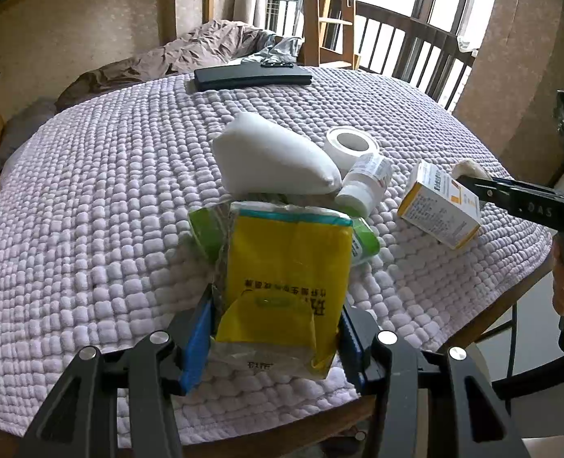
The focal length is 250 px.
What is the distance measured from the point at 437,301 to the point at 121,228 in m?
0.217

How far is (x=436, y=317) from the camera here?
13.1cm

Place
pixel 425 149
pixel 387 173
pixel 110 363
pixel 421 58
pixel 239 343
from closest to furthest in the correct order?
pixel 110 363 → pixel 239 343 → pixel 387 173 → pixel 425 149 → pixel 421 58

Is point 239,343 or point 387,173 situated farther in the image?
point 387,173

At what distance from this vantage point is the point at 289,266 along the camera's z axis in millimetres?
94

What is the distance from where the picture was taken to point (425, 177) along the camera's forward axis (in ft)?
0.502

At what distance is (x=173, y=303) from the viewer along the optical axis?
0.121 meters

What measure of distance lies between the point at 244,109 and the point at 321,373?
249 mm

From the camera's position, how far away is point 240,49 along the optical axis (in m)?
1.446

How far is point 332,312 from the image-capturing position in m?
0.090

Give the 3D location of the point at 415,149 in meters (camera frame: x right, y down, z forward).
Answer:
(0.152, -0.090, 0.245)

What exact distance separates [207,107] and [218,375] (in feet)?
0.811

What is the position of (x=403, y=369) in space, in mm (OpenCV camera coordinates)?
(36, 41, 59)

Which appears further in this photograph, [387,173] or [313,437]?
[387,173]

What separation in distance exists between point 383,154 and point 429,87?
159.0 cm

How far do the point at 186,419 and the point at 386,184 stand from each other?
186mm

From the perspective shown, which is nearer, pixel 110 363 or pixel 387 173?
pixel 110 363

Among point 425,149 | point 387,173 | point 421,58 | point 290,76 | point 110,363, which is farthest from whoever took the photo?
point 421,58

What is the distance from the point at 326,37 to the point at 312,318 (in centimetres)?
235.5

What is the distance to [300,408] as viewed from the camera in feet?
0.321

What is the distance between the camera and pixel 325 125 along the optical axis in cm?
24.0

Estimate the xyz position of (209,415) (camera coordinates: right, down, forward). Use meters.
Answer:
(-0.033, 0.088, 0.090)

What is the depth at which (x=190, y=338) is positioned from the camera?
75 millimetres
